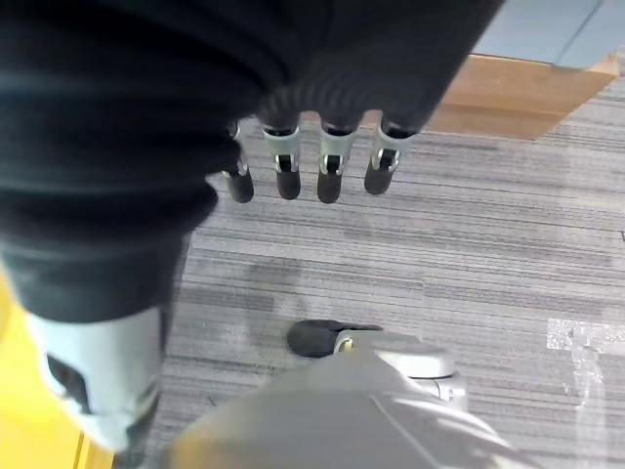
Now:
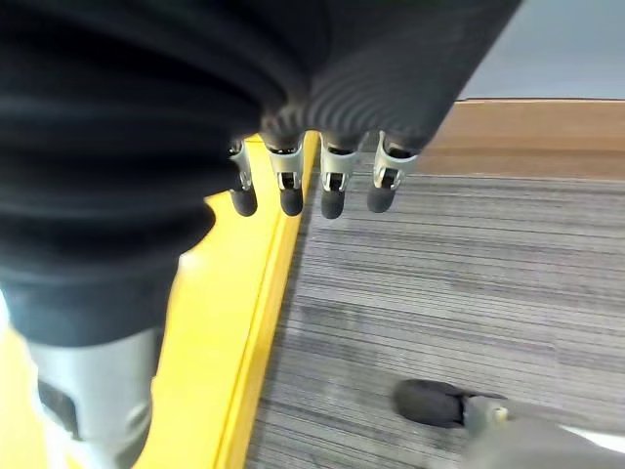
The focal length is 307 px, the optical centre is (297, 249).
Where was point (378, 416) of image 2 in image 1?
[272, 355]
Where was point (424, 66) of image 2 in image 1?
on the gripper
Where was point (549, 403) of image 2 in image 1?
[415, 331]
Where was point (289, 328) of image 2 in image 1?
[186, 282]
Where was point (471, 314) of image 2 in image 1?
[358, 258]
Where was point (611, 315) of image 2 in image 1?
[470, 255]
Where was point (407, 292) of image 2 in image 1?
[304, 240]
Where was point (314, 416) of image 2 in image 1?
[211, 363]
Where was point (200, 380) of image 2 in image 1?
hidden
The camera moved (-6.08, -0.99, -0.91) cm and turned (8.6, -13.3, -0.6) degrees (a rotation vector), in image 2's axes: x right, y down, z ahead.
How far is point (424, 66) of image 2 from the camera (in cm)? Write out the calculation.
Match in image 1: it moves with the camera, so can't triangulate
Depth ≈ 7.1 cm
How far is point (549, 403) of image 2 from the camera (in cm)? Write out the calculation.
Match in image 1: (415, 331)
Lens distortion: small
With the camera's turn undone = (415, 331) rotated by (-8.6, 13.3, 0.6) degrees = (516, 400)
Disparity in x = 516 - 549 = -33 px
Pixels from centre = 516 - 297 = 219 px
Depth = (focal length * move right - pixels from centre * move ahead) / disparity = (307 * (-6.08) - 219 * (-0.91)) / (-33) = (-1866.56 - (-199.29)) / (-33) = -1667.27 / (-33) = 50.5 cm
